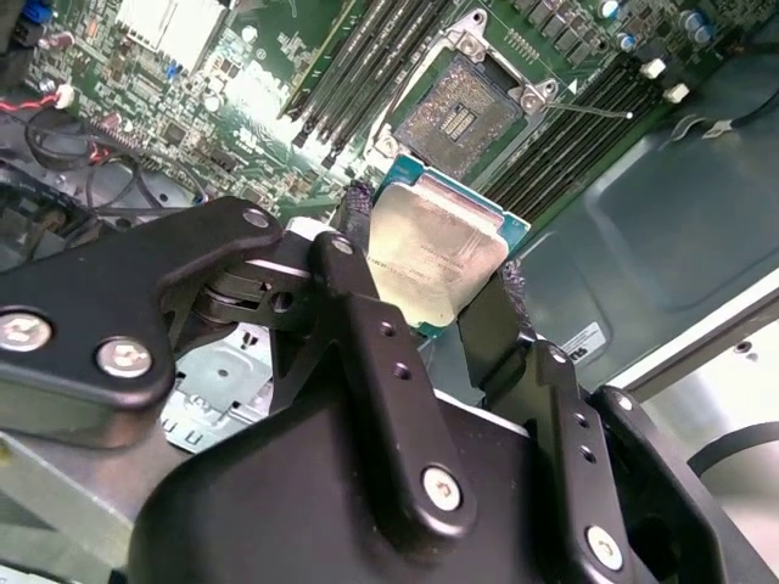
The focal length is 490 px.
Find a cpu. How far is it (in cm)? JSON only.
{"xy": [441, 250], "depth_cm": 14.4}
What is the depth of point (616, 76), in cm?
26.4
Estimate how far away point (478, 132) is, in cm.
28.5
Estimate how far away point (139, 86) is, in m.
0.282
